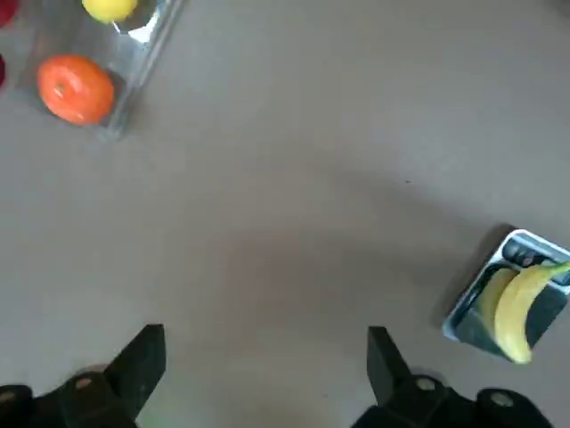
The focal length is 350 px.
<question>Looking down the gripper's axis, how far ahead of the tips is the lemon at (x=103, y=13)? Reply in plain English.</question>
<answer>The gripper's remaining advance to be level with the lemon at (x=103, y=13) is 0.243 m.</answer>
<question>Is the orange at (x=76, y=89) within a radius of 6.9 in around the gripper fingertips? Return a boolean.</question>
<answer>false</answer>
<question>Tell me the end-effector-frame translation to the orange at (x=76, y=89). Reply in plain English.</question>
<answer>The hand-frame displacement from the fingertips to the orange at (x=76, y=89) is 0.236 m left, 0.167 m up and 0.254 m forward.</answer>
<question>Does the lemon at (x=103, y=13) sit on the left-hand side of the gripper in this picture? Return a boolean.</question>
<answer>true</answer>
